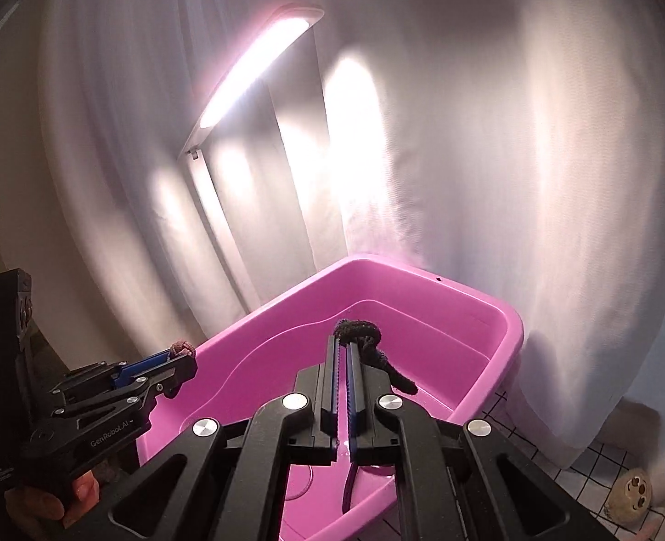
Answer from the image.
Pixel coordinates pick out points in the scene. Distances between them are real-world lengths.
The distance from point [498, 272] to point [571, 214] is 0.151 m.
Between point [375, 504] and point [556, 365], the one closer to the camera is point [375, 504].
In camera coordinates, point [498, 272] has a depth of 0.288 m.
